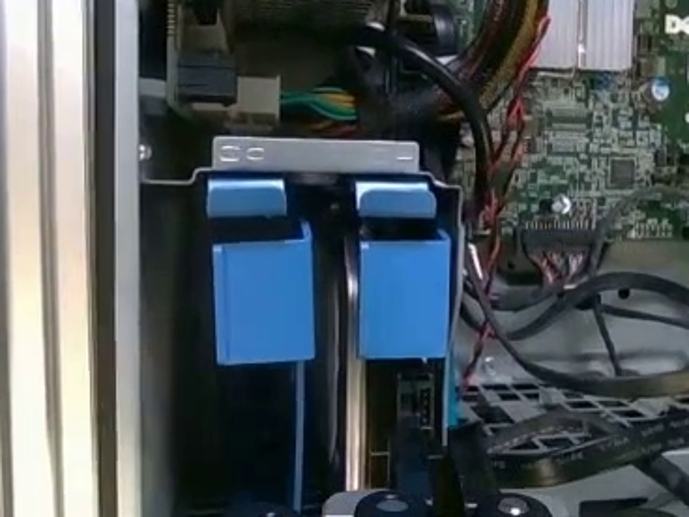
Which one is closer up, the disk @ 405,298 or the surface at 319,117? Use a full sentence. The nearer to the camera, of the disk @ 405,298 and the surface at 319,117, is the disk @ 405,298.
